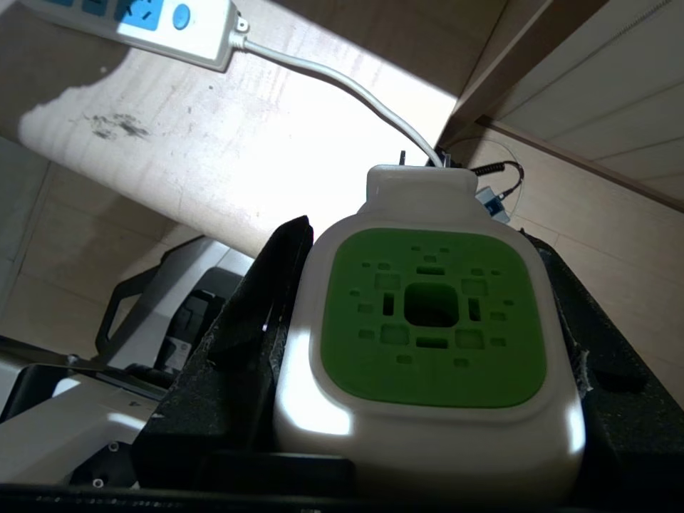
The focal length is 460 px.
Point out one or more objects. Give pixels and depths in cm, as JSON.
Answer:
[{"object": "power strip", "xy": [150, 26], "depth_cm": 38.5}]

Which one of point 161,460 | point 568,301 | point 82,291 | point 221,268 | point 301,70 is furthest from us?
point 82,291

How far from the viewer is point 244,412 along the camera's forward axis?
72 mm

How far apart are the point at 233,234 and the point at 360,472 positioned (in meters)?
0.367

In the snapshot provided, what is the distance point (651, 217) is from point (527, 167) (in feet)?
1.090

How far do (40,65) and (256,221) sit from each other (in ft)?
0.746

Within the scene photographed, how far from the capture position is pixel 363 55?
1.322 feet

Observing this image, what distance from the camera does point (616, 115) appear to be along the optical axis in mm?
754

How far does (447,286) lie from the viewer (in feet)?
0.264

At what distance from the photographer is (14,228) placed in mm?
1201

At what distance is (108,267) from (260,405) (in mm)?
1235

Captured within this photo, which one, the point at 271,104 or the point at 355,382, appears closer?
the point at 355,382

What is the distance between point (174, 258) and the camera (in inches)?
36.32

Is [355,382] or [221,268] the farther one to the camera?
[221,268]

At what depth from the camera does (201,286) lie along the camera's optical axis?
92.0cm

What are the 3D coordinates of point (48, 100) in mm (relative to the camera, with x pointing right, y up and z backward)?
(-250, 134, -419)

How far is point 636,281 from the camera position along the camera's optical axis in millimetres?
1121

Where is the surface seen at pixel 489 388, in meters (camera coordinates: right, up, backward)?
(0.023, -0.020, -0.069)
